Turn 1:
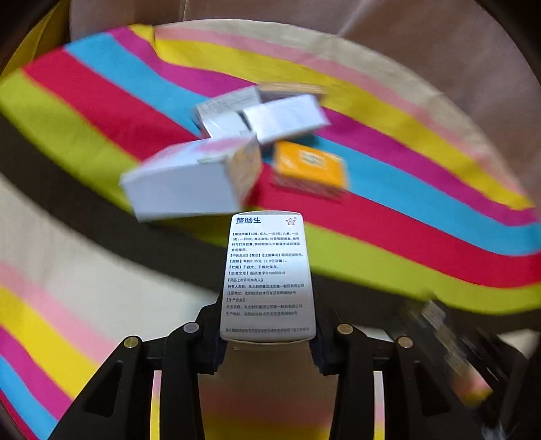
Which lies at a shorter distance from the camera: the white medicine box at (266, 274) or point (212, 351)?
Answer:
point (212, 351)
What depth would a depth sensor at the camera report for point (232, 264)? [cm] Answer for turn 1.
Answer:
9.7 cm
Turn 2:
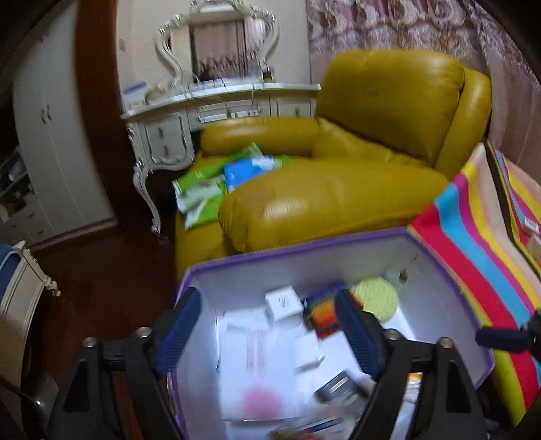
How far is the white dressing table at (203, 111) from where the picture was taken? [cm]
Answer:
74.3 cm
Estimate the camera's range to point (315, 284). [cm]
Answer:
24.9 cm
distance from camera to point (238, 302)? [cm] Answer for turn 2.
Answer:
24.5 cm
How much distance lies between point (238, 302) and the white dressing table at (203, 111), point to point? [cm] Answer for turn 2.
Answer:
81.0 cm
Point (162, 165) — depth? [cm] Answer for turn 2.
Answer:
81.5 cm
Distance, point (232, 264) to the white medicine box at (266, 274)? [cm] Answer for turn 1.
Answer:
1.7 cm
